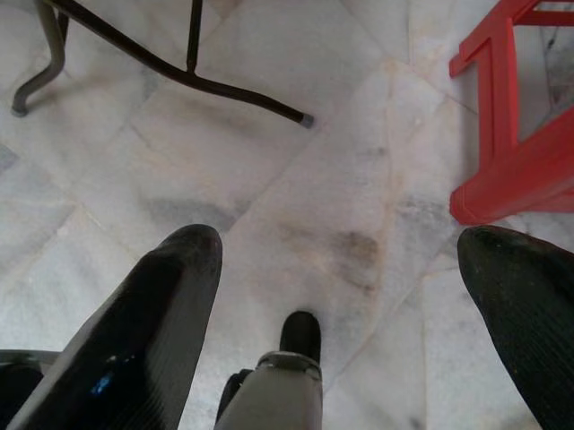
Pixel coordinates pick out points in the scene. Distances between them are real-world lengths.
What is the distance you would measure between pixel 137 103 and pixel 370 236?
540mm

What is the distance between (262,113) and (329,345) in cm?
45.3

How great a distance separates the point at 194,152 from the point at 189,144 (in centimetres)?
2.0

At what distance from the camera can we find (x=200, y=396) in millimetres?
631

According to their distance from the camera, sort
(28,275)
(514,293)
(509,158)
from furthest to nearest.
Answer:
(28,275) > (509,158) > (514,293)

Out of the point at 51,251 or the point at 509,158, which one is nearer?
the point at 509,158

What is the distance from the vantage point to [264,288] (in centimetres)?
65.4

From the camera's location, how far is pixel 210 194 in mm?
694

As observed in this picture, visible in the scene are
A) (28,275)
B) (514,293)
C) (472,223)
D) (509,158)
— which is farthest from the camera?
(28,275)

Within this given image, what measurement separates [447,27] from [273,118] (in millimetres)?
395

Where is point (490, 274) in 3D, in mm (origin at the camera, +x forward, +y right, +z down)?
(85, 48, 15)

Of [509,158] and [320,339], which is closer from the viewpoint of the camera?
[509,158]

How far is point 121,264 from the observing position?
2.244 feet

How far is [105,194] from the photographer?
0.715 meters

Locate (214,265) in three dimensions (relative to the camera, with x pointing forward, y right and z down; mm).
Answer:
(90, -18, 13)

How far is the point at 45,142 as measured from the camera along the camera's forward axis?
753mm

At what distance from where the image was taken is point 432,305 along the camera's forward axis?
62.7 centimetres

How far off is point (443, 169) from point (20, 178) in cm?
83.8

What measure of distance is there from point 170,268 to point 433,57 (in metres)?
0.781

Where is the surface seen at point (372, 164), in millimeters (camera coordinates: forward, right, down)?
(681, 160, -90)

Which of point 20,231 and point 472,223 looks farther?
point 20,231

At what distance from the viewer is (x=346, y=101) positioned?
71.0cm

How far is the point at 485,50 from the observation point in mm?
582
